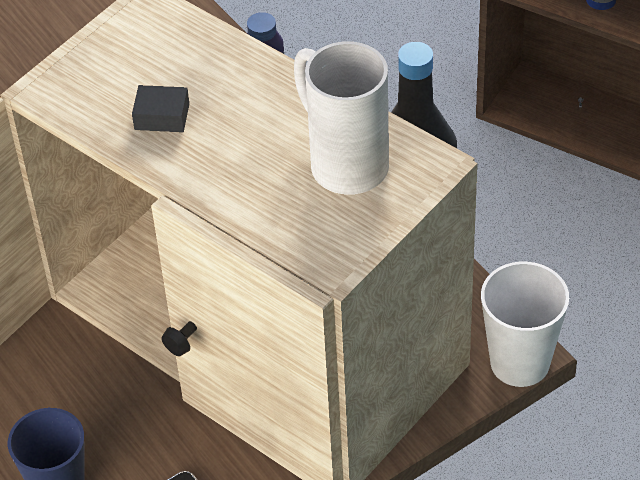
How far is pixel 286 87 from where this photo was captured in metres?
1.638

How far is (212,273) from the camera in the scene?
156.5cm

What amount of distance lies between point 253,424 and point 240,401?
2.8 cm

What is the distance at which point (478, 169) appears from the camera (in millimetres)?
3196

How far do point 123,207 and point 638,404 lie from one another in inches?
48.97

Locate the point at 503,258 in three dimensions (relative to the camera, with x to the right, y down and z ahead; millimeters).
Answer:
(298, 30, 3070)

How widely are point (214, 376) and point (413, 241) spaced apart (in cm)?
25.8

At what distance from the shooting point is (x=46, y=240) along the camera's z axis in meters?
1.792

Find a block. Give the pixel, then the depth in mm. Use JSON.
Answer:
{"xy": [160, 108], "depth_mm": 1600}

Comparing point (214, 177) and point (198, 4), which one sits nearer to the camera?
point (214, 177)

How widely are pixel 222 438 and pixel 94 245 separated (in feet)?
0.824

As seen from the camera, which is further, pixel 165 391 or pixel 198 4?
pixel 198 4

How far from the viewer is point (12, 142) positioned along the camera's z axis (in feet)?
5.521

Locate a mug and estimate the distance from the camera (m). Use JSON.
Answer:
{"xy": [345, 122], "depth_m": 1.490}

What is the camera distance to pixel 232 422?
1.732m

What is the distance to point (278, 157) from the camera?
1.586 meters

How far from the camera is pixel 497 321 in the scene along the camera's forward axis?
1693mm

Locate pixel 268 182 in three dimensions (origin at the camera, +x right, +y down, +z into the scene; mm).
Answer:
(-43, -48, 1568)

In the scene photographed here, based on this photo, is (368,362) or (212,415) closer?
(368,362)
